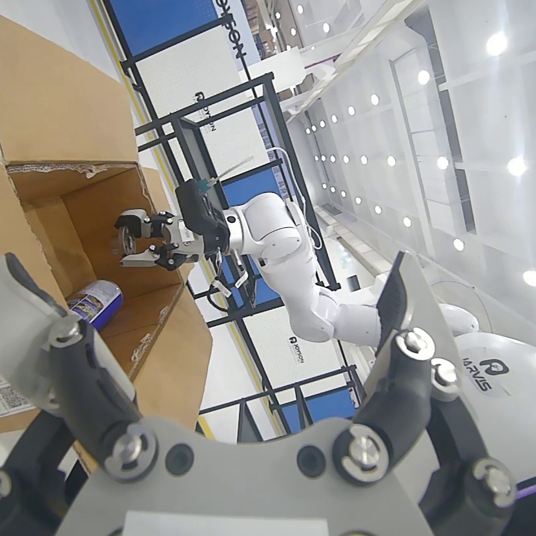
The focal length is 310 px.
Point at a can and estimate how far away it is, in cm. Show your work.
Position in the image: (97, 301)
Endpoints: (81, 288), (114, 314)
Size in the image = sqrt((114 - 81)**2 + (314 - 288)**2) = 42 px
Actual size ~ 6.1 cm
Distance from the camera = focal length * actual size / size in the image = 310 * 6.1 / 42 = 45.0 cm
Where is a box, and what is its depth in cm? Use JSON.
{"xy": [48, 123], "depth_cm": 28.5}
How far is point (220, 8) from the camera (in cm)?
288.7
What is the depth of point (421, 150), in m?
5.117
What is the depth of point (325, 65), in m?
5.504
